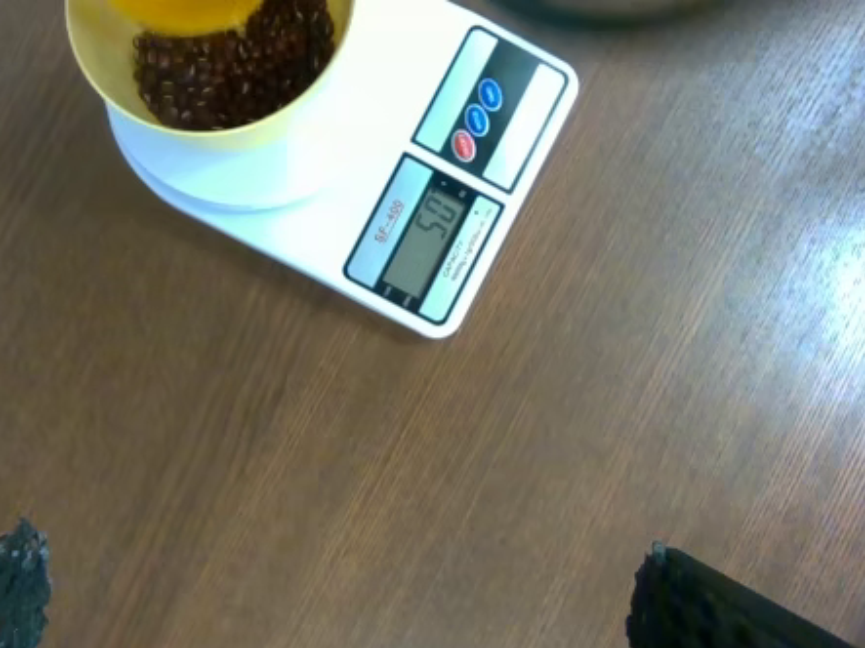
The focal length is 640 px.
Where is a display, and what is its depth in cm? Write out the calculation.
Position in the image: (434, 223)
Opposite edges: (399, 290), (449, 195)
Size in pixels = √((449 - 399)² + (290 - 195)²) = 107 px
Physical size ≈ 5.2 cm
Depth = focal length · physical size / size in pixels = 640 · 5.2 / 107 = 31.1 cm
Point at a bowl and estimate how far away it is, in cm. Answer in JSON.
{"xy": [104, 30], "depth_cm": 25.8}
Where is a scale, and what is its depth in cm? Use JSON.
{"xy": [377, 198], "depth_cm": 30.6}
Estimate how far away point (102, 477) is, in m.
0.326
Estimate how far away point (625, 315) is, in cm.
31.5
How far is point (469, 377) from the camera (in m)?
0.317
